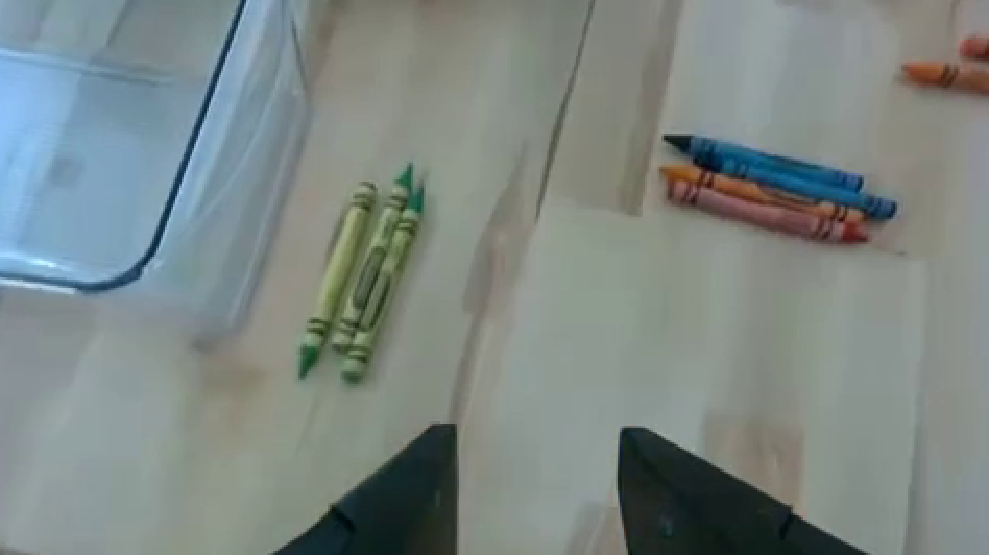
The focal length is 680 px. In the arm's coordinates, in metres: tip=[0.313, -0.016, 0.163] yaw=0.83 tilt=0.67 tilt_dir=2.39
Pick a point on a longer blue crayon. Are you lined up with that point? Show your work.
Longer blue crayon: pixel (704, 147)
Where the gripper would land, going straight down: (502, 520)
Error right in the picture ≈ 0.093 m
Error up in the picture ≈ 0.165 m
Picture right, in the arm's axes = (cos(yaw), sin(yaw)) = (cos(0.83), sin(0.83)) = (0.675, 0.738)
Picture up, in the arm's axes = (-sin(yaw), cos(yaw)) = (-0.738, 0.675)
Move = error right · picture right + error up · picture up = 0.093 · (0.675, 0.738) + 0.165 · (-0.738, 0.675) = (-0.059, 0.180) m
New position = tip + move = (0.313, -0.016) + (-0.059, 0.180) = (0.254, 0.164) m
Distance to move = √((-0.059)² + 0.180²) = 0.189 m
Lined up (within 0.02 m)? 0.189 ≥ 0.02, so no
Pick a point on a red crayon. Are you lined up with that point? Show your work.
Red crayon: pixel (773, 218)
Where the gripper would land, going straight down: (502, 520)
Error right in the picture ≈ 0.122 m
Error up in the picture ≈ 0.130 m
Picture right, in the arm's axes = (cos(yaw), sin(yaw)) = (cos(0.83), sin(0.83)) = (0.675, 0.738)
Picture up, in the arm's axes = (-sin(yaw), cos(yaw)) = (-0.738, 0.675)
Move = error right · picture right + error up · picture up = 0.122 · (0.675, 0.738) + 0.130 · (-0.738, 0.675) = (-0.014, 0.178) m
New position = tip + move = (0.313, -0.016) + (-0.014, 0.178) = (0.299, 0.162) m
Distance to move = √((-0.014)² + 0.178²) = 0.179 m
Lined up (within 0.02 m)? 0.179 ≥ 0.02, so no
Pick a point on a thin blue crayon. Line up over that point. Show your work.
Thin blue crayon: pixel (879, 207)
Where the gripper would land, going straight down: (502, 520)
Error right in the picture ≈ 0.170 m
Error up in the picture ≈ 0.135 m
Picture right, in the arm's axes = (cos(yaw), sin(yaw)) = (cos(0.83), sin(0.83)) = (0.675, 0.738)
Picture up, in the arm's axes = (-sin(yaw), cos(yaw)) = (-0.738, 0.675)
Move = error right · picture right + error up · picture up = 0.170 · (0.675, 0.738) + 0.135 · (-0.738, 0.675) = (0.015, 0.217) m
New position = tip + move = (0.313, -0.016) + (0.015, 0.217) = (0.328, 0.201) m
Distance to move = √(0.015² + 0.217²) = 0.218 m
Lined up to begin with (within 0.02 m)? 0.218 ≥ 0.02, so no
